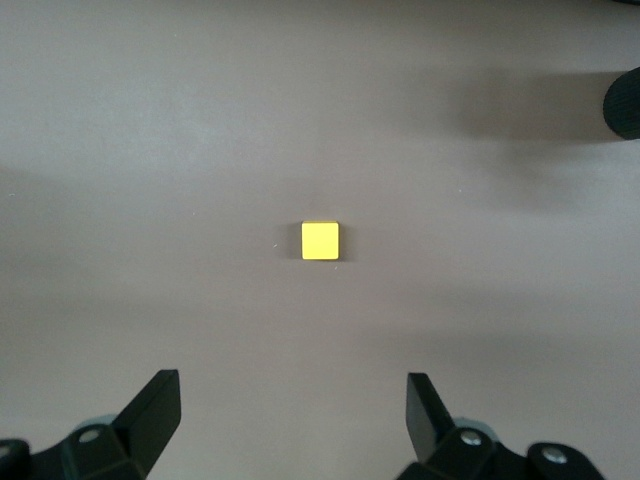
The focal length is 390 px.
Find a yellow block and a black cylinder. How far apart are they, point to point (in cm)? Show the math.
Yellow block: at (321, 235), depth ≈ 53.0 cm
Black cylinder: at (621, 109), depth ≈ 51.8 cm
Gap in the image plane ≈ 44.0 cm
Depth gap = 53.0 - 51.8 = 1.2 cm
Straight-line distance = √(gap in the image plane² + depth gap²) = √(44.0² + 1.2²) = 44.0 cm
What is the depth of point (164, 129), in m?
0.563
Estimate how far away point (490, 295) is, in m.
0.585
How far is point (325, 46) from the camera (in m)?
0.544
